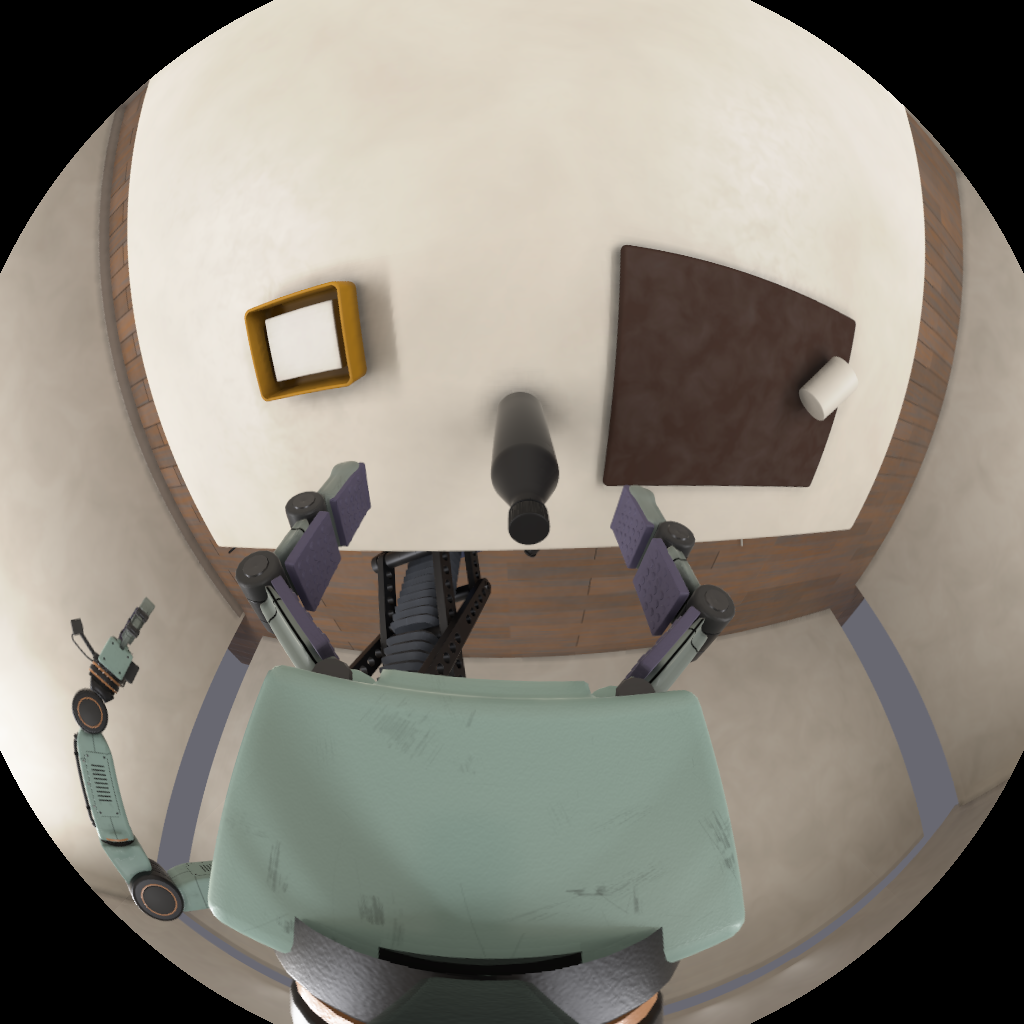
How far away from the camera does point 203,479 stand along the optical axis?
512 millimetres

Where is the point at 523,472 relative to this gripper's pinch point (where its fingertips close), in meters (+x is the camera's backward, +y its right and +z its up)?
(-0.147, 0.017, 0.026)

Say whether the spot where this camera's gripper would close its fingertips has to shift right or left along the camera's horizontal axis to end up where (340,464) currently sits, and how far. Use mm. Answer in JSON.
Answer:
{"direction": "left", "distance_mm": 61}

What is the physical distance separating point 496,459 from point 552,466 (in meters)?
0.052

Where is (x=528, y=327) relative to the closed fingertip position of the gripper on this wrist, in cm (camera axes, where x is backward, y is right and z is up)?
(-25.5, 2.9, 23.1)

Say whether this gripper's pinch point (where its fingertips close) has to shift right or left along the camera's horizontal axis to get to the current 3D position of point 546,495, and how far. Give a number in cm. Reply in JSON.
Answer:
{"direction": "right", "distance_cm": 3.7}

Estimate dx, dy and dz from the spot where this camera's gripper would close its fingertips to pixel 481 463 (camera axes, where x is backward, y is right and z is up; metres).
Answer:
(-0.375, -0.039, 0.066)

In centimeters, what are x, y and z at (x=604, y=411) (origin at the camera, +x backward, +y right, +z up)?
(-46.4, 13.3, 14.5)

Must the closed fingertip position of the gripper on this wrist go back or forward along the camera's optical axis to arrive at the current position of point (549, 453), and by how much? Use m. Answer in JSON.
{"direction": "forward", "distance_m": 0.168}

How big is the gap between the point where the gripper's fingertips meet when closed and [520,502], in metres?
0.122

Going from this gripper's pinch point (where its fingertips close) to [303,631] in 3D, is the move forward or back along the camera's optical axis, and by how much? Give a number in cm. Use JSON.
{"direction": "back", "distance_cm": 7.5}

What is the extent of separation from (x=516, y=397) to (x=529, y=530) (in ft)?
0.759

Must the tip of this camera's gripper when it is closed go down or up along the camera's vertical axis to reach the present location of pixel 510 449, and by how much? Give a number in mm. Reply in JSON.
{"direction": "up", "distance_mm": 49}

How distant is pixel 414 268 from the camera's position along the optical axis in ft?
1.123

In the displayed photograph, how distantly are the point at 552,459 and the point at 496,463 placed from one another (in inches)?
2.02

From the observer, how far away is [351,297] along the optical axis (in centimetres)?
33.9

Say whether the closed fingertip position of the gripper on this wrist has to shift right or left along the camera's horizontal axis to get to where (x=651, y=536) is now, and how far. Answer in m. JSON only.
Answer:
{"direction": "right", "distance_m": 0.059}

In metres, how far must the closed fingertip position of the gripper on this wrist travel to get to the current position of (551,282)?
0.361

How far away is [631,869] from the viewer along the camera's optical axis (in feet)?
0.081

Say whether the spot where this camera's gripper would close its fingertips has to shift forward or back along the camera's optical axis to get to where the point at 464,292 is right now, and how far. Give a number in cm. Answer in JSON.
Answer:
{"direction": "forward", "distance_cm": 22.6}
